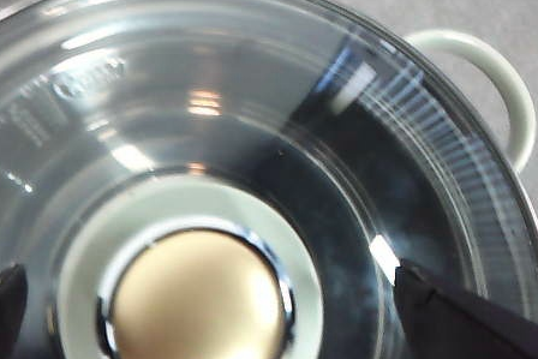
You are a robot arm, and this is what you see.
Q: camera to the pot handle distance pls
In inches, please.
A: 9.1 inches
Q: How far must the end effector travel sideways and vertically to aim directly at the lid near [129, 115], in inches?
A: Left by 1.3 inches and up by 0.6 inches
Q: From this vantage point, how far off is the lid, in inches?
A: 8.8 inches
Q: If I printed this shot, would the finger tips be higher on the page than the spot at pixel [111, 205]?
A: No
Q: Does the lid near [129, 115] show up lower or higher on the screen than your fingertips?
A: Higher
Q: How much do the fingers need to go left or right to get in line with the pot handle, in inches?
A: Right by 4.2 inches
